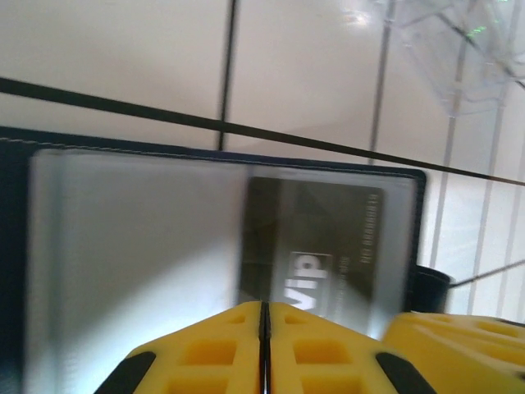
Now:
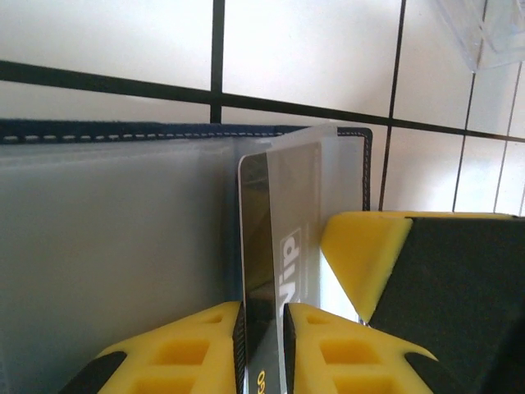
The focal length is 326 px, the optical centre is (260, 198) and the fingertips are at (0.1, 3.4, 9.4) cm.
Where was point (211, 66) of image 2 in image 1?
[219, 100]
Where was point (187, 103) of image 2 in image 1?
[192, 127]
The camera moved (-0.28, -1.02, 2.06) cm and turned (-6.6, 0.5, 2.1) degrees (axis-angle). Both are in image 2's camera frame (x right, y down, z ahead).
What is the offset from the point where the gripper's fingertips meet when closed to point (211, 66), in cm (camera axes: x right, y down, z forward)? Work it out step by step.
In image 1: (219, 100)
Lens distortion: small
Without the rotation = (219, 100) rotated by (6.6, -0.5, -2.1) degrees = (210, 59)
Disparity in y = 59 - 66 = -7 px, too small to triangulate
Depth by eye ≈ 9.4 cm
Right of the camera = (x - centre x) * depth / focal length = (211 - 260) * 9.4 / 326 = -1.4 cm
Down from the camera = (y - centre y) * depth / focal length = (66 - 198) * 9.4 / 326 = -3.8 cm
From the fingertips = (right, down, depth) - fingertips = (-1.4, -3.8, 9.4) - (0.1, 3.4, 9.4) = (-1.5, -7.2, 0.0) cm
Would closing now pinch that exact spot? no
